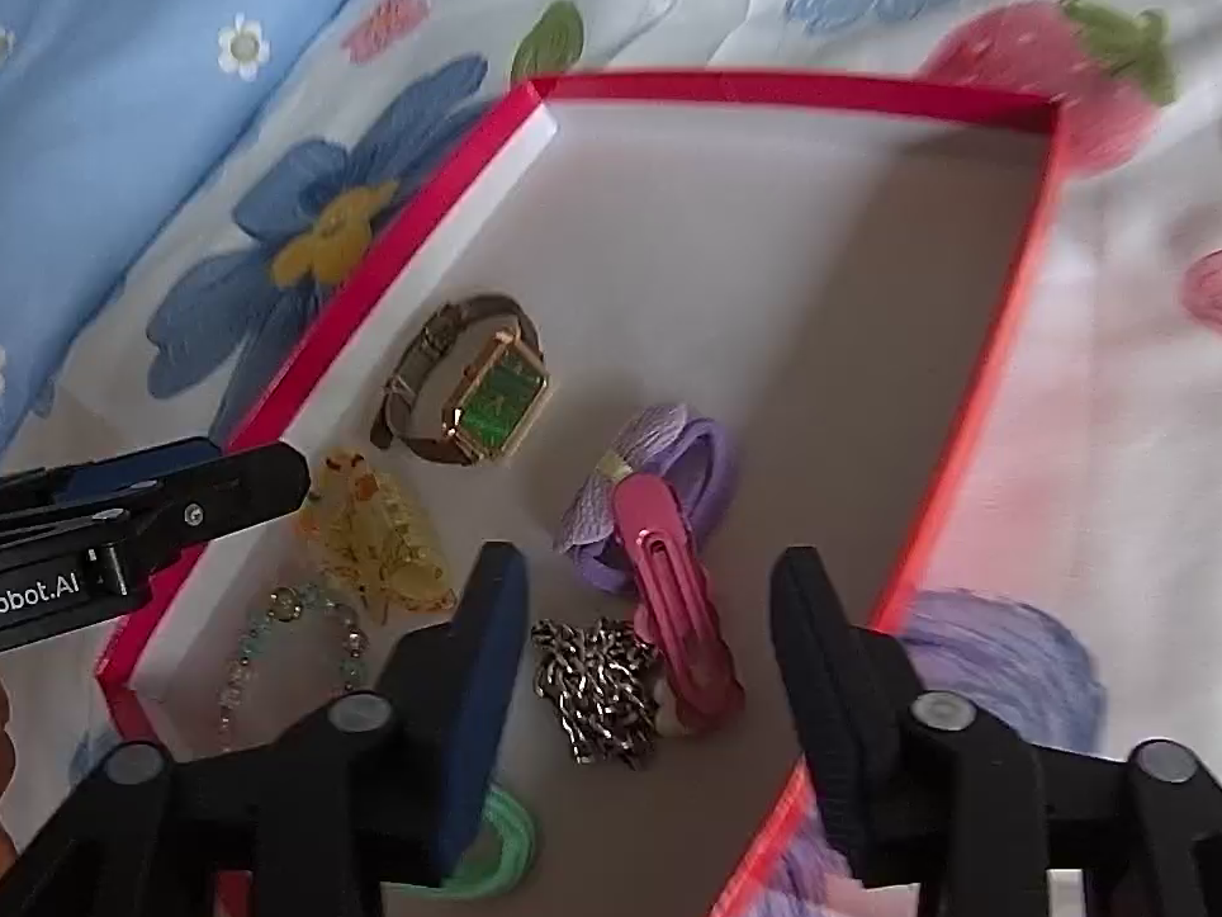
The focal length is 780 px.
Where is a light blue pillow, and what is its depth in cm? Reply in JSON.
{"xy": [29, 27], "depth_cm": 52.5}
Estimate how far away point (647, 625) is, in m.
0.166
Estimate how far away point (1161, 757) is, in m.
0.064
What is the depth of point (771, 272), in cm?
22.6
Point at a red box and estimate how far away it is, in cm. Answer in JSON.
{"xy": [971, 405], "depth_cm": 14.5}
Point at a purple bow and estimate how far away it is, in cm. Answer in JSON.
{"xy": [667, 463], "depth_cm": 18.7}
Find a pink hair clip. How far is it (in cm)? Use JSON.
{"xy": [682, 596], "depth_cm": 16.4}
